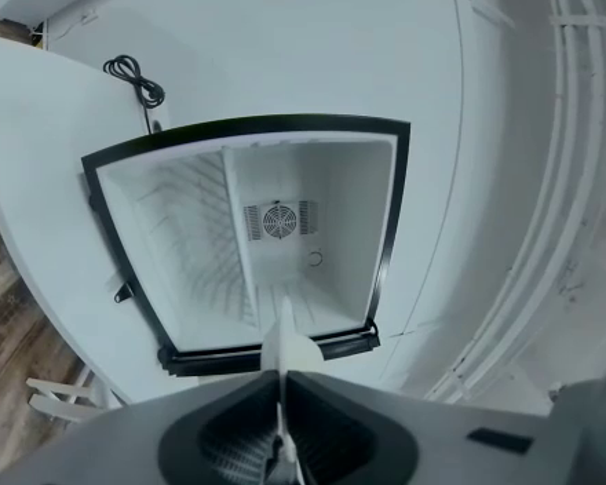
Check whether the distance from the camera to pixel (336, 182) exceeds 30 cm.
Yes.
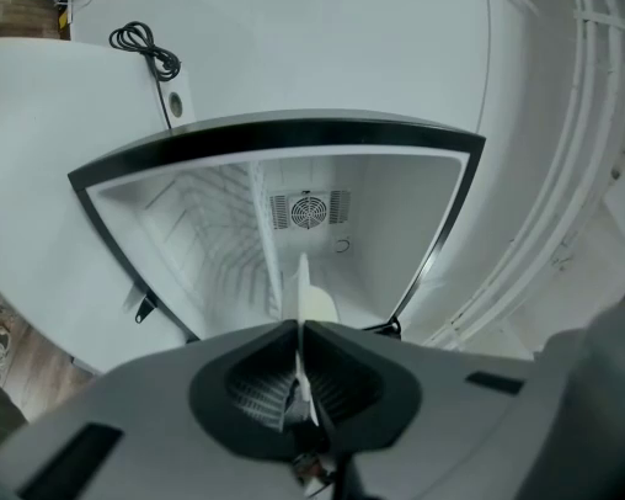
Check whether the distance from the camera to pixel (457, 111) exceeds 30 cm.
Yes.
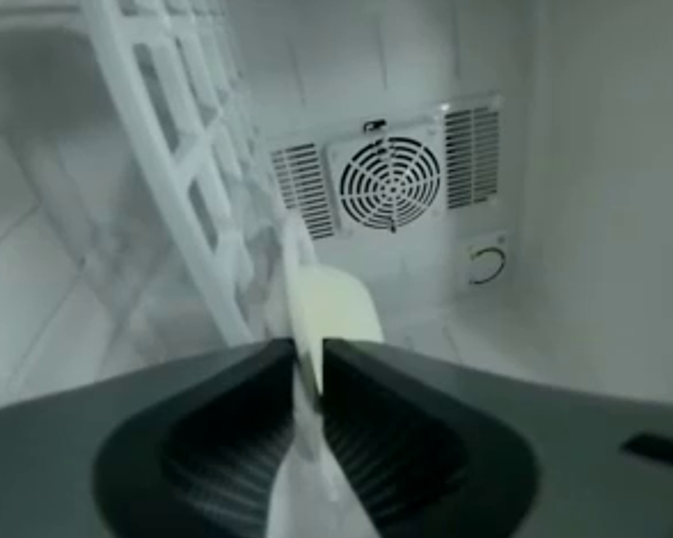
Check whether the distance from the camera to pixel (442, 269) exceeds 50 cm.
No.
